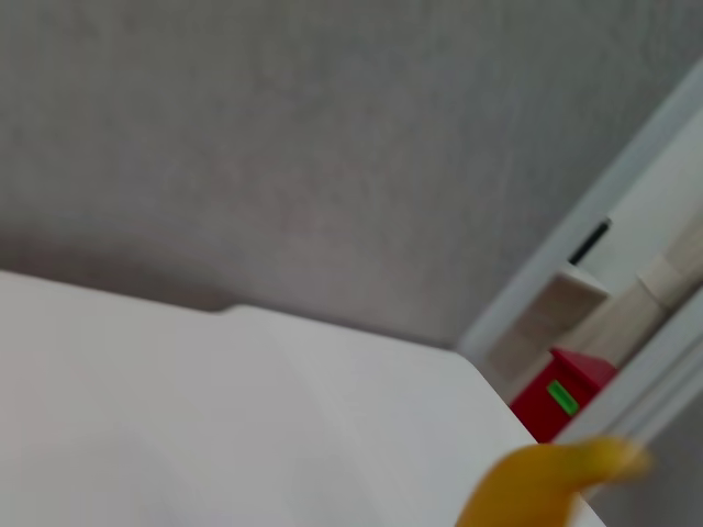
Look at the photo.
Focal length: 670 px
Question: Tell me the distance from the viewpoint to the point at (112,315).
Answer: Around 44 centimeters.

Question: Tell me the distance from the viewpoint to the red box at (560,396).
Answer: Around 165 centimeters.

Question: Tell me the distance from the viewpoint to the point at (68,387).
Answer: Around 38 centimeters.

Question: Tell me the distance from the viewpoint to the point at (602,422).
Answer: Around 79 centimeters.

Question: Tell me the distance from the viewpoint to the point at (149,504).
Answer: Around 34 centimeters.

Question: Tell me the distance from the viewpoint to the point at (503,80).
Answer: Around 56 centimeters.

